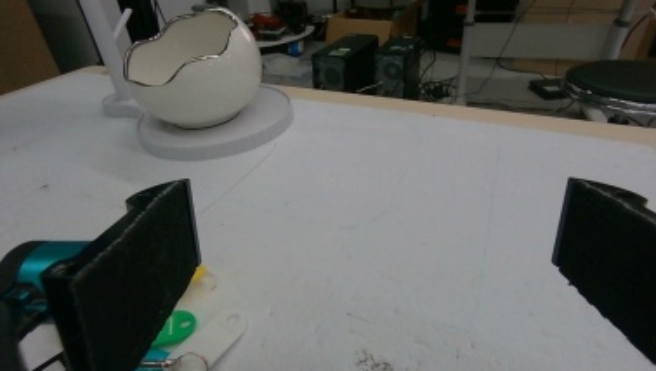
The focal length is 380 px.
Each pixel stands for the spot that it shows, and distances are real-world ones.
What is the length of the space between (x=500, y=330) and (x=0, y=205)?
390mm

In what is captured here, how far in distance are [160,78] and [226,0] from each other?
9.466ft

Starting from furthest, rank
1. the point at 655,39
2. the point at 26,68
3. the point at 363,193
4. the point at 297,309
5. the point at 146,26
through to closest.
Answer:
1. the point at 655,39
2. the point at 26,68
3. the point at 146,26
4. the point at 363,193
5. the point at 297,309

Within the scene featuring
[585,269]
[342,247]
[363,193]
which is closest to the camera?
[585,269]

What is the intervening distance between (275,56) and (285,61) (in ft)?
0.560

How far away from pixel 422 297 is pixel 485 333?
3.7cm

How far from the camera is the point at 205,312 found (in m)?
0.217

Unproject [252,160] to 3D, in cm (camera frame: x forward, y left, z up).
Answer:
(35.4, 7.0, 2.4)

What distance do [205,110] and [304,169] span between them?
113mm

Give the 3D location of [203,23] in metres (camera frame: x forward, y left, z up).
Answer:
(0.403, 0.133, 0.175)

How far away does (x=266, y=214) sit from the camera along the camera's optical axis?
0.940ft

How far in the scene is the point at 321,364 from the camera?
0.187 meters

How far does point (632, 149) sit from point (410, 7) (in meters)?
2.435

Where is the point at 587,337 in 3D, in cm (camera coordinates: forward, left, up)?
(18.8, -13.1, -7.7)

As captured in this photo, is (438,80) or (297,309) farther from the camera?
(438,80)

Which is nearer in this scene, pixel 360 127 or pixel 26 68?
pixel 360 127

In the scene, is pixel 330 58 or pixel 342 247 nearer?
pixel 342 247

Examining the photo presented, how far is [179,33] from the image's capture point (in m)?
0.412

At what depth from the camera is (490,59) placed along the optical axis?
7.223 ft

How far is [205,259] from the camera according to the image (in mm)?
252

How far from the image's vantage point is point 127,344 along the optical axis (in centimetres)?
6.4

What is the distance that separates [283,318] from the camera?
0.210 meters

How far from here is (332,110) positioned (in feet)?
1.428
